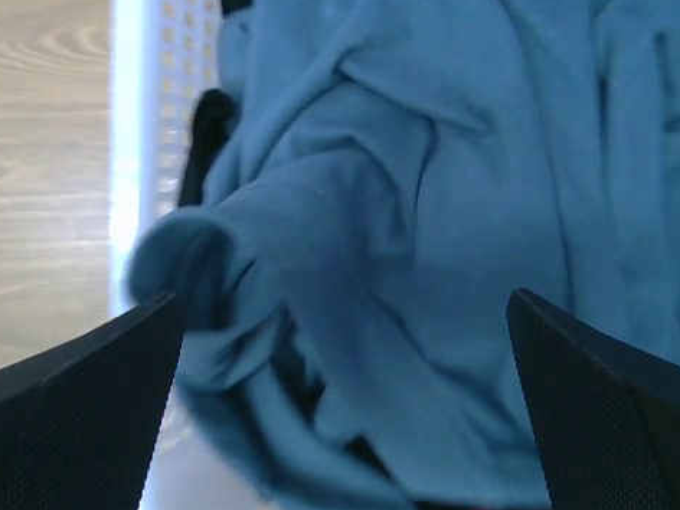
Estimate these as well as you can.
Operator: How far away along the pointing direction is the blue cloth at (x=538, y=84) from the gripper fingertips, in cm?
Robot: 9.0
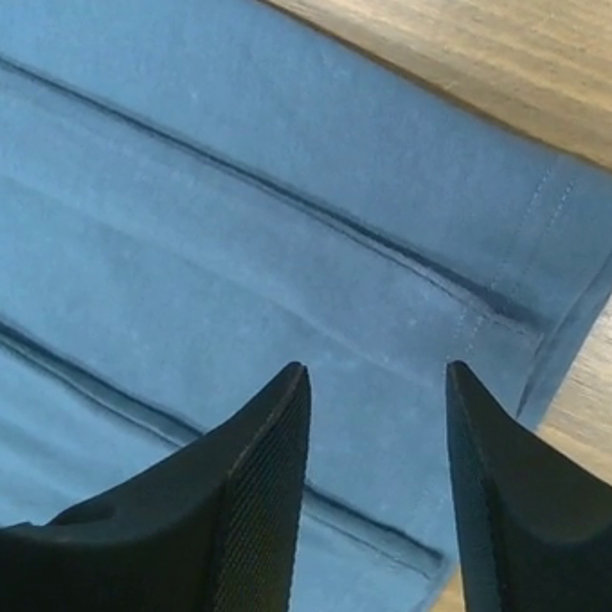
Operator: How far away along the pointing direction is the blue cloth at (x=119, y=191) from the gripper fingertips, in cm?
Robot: 8.2
